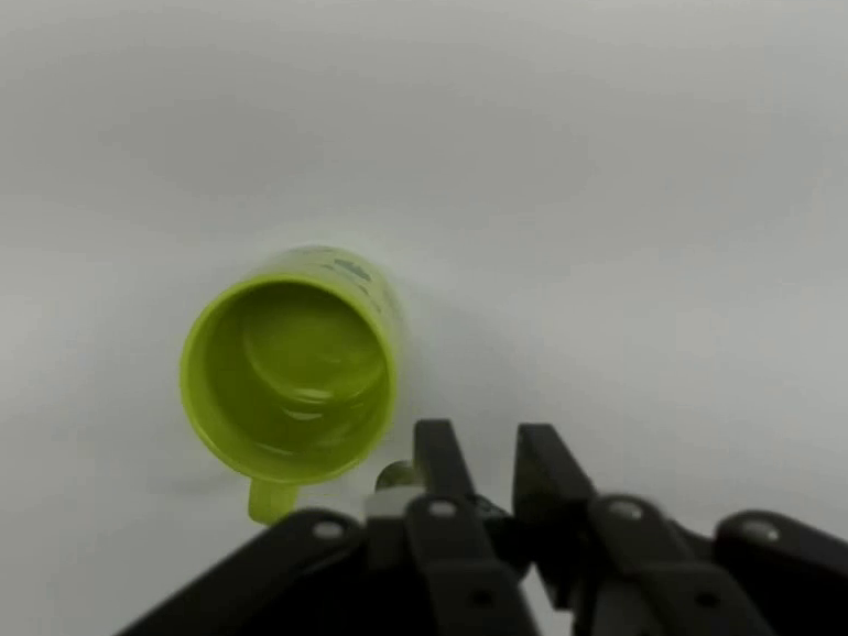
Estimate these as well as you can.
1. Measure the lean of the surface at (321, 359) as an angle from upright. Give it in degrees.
~88°
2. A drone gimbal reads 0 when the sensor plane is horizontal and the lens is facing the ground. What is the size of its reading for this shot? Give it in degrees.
~13°
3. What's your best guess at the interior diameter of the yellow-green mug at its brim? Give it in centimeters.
~8cm
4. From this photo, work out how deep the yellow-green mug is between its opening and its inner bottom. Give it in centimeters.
~9cm
